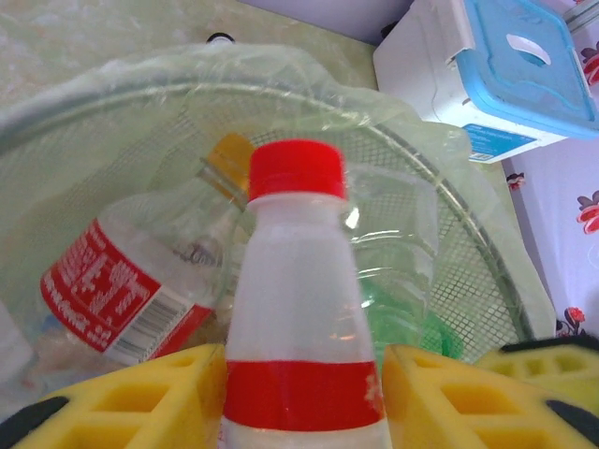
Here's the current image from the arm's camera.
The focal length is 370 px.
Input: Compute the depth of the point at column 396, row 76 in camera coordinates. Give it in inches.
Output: Maybe 22.6 in.
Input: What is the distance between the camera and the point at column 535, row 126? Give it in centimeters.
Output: 50.5 cm or so.
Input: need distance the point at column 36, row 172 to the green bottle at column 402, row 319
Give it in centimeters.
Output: It comes to 17.2 cm.
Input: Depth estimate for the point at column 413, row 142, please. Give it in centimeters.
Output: It's about 17.0 cm away.
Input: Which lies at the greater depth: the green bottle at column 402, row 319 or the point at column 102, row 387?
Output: My answer is the green bottle at column 402, row 319.
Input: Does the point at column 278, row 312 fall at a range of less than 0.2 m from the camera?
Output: yep
